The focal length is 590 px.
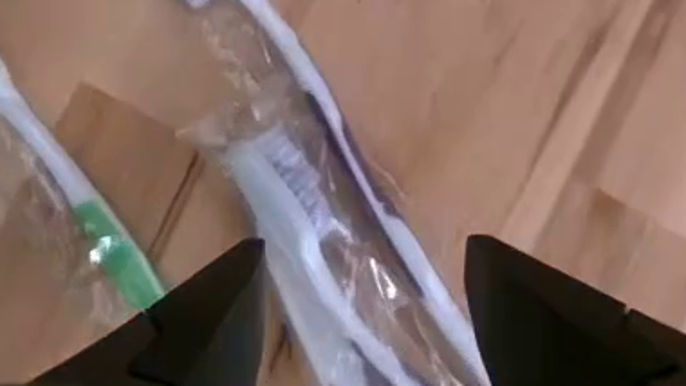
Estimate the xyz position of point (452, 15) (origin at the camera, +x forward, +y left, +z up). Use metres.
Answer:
(0.164, -0.031, 0.050)

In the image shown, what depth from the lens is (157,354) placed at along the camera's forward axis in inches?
2.51

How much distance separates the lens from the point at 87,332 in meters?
0.150

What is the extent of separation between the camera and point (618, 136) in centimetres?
17.3

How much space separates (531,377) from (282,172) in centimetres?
8.0

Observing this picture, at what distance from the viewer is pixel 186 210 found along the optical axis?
153 millimetres

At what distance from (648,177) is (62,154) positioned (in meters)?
0.165

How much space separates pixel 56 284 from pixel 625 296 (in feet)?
0.517

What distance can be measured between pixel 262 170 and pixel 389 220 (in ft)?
0.129

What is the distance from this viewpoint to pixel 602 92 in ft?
0.564

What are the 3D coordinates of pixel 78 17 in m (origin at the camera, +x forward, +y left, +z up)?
(0.147, 0.069, 0.046)

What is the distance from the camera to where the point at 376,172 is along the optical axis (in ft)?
0.530

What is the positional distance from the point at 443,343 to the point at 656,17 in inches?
4.51

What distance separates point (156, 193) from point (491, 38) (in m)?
0.102

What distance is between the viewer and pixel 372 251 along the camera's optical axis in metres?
0.162

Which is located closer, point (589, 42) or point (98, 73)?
point (98, 73)

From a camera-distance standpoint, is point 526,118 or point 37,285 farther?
point 526,118

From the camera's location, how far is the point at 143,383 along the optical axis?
0.190 feet

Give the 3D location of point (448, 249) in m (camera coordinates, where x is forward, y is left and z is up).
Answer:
(0.166, -0.029, -0.016)

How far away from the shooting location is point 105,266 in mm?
150
